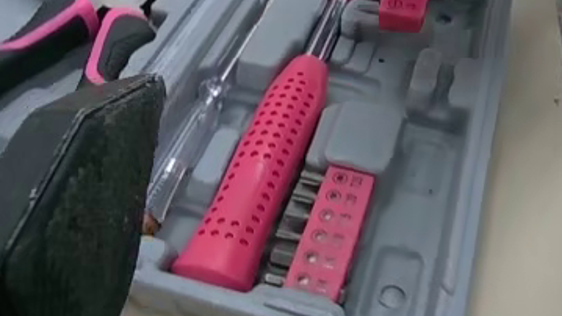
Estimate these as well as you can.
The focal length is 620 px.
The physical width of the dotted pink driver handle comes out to 2.1 centimetres.
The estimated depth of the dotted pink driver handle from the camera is 17.3 centimetres.
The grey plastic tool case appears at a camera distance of 23.3 centimetres.
